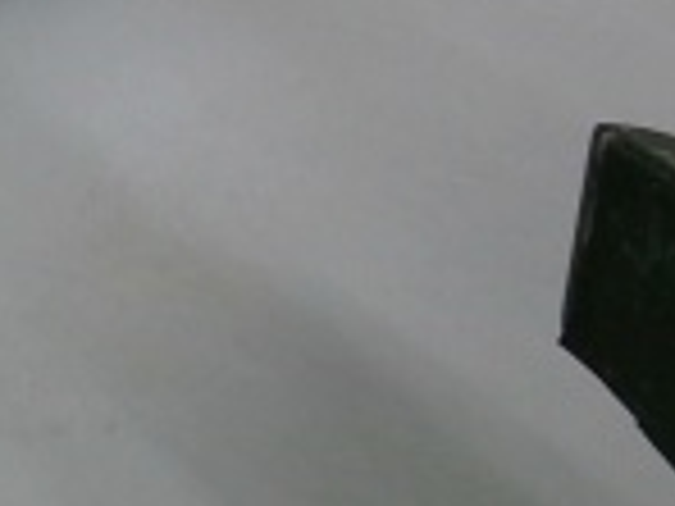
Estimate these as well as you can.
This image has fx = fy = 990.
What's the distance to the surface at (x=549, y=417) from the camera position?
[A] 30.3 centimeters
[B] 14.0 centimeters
B

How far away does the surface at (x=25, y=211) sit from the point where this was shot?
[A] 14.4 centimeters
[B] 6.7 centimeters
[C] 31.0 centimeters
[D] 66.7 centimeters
A

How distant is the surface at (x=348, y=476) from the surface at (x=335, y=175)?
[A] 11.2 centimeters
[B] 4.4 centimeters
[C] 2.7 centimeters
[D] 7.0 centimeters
B

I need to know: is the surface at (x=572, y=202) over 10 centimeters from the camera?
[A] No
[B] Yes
B

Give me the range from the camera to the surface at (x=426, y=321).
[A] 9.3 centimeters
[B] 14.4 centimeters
B

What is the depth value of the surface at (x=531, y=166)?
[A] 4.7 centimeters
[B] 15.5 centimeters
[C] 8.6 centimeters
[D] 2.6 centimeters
B

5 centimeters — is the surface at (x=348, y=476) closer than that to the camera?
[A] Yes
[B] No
B

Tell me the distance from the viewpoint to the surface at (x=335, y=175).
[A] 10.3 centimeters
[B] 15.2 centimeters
B

